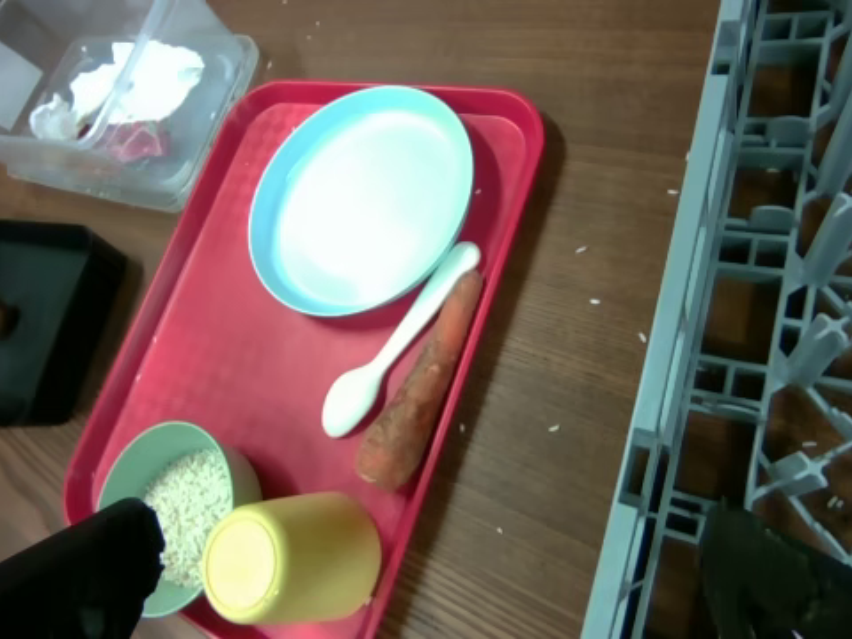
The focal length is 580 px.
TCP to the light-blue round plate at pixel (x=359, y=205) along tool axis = 0.361 m
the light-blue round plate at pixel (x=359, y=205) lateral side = Left
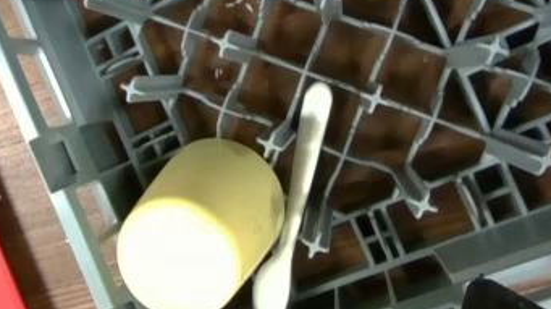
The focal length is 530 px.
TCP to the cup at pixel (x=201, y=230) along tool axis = 0.109 m
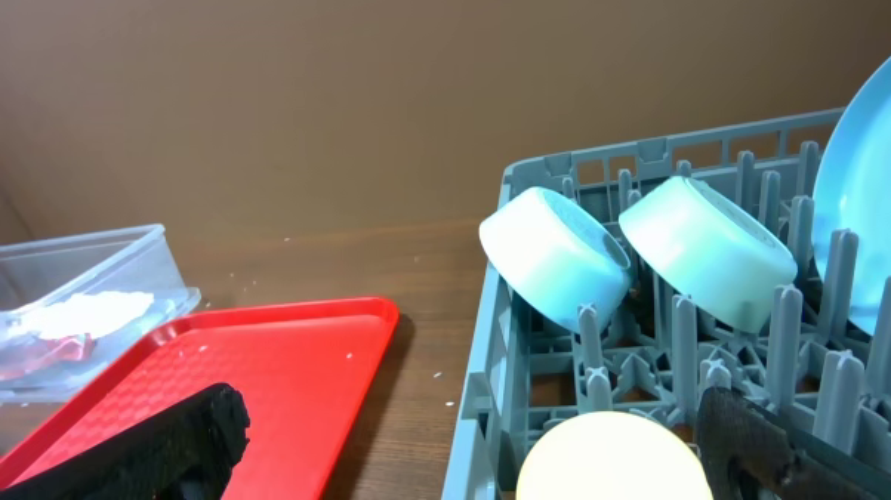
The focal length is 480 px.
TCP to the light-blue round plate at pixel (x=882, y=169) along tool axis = 0.243 m
